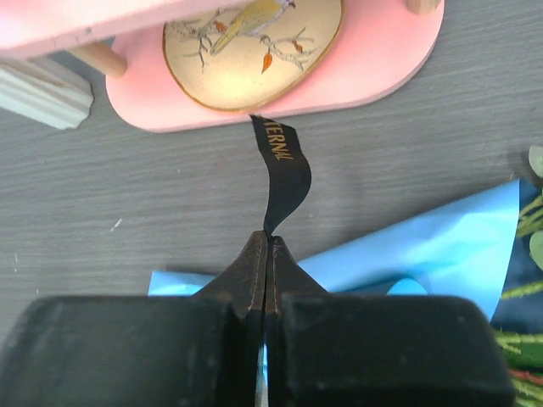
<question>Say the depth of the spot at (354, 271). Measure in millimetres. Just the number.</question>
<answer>273</answer>
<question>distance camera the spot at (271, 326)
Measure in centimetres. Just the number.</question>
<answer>4.8</answer>
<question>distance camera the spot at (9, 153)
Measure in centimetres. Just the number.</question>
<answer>51.3</answer>
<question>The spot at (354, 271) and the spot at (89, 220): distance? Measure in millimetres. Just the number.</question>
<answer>357</answer>
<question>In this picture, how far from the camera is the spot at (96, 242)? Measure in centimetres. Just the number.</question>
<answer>43.3</answer>
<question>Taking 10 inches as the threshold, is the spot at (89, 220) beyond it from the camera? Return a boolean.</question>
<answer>True</answer>
